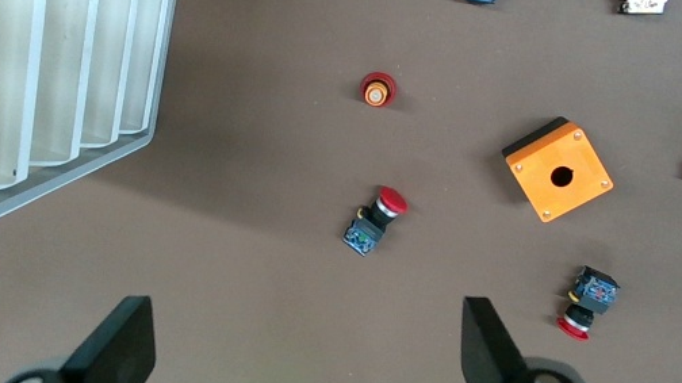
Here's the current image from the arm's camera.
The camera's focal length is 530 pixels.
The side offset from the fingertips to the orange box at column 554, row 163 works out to 20.9 cm to the right.
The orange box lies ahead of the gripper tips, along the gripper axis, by 35.3 cm.
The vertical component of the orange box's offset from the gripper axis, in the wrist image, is 0.5 cm up.
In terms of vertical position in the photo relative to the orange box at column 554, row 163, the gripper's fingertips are further down.
